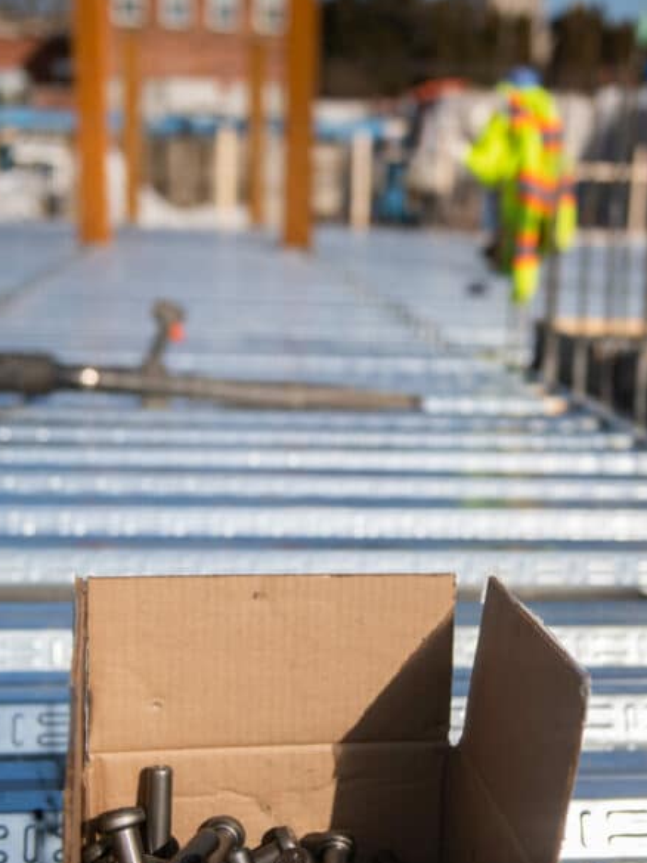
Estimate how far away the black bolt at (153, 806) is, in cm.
218.0
